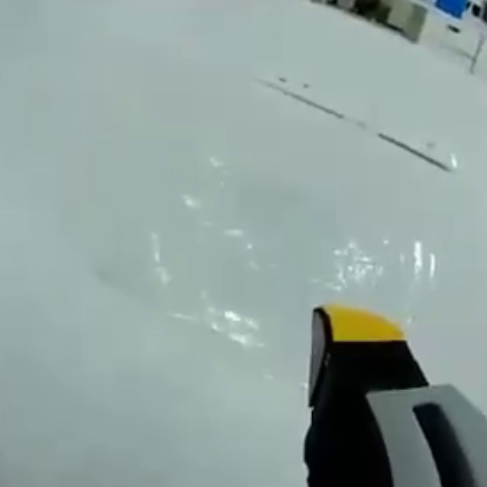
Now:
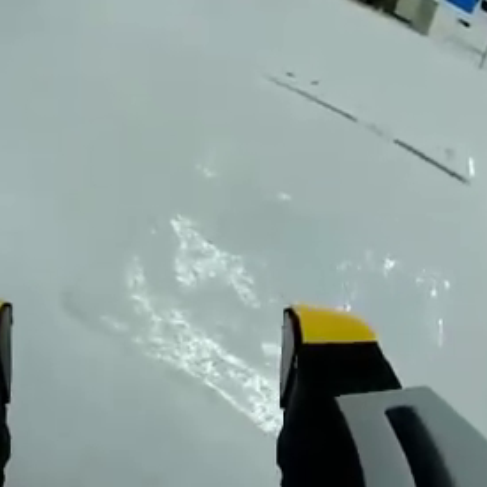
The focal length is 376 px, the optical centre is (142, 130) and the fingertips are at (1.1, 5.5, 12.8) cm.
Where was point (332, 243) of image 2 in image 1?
[328, 230]
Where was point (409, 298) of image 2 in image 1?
[397, 276]
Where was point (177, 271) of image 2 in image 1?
[189, 256]
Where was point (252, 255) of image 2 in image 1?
[255, 241]
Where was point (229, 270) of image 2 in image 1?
[235, 253]
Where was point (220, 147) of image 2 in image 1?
[221, 146]
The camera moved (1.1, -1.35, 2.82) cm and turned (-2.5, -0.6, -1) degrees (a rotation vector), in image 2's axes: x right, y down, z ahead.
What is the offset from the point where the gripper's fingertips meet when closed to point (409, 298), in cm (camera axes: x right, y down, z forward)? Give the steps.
Same point in image 1: (397, 276)
Lens distortion: too large to triangulate
Depth by eye ≈ 20.9 cm
Right of the camera ≈ 20.2 cm
Down from the camera ≈ 12.6 cm
From the fingertips = (right, down, depth) − fingertips = (20.2, 12.6, 20.9) − (1.1, 5.5, 12.8) = (19.1, 7.1, 8.1) cm
Between the fingers? no
